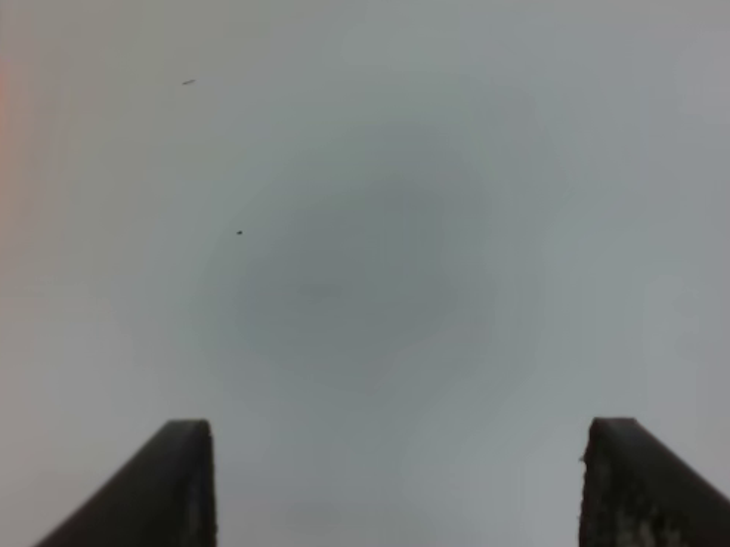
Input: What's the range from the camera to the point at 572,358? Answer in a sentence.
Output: It's about 41.6 cm away.
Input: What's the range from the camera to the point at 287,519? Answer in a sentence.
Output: It's about 38.3 cm away.
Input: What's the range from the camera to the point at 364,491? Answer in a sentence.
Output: It's about 38.8 cm away.
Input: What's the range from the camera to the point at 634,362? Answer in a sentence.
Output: It's about 41.3 cm away.
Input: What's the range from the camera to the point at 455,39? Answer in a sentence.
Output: It's about 54.5 cm away.
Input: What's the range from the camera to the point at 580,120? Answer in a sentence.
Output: It's about 50.0 cm away.
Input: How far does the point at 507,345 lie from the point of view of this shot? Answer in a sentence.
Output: It's about 42.2 cm away.
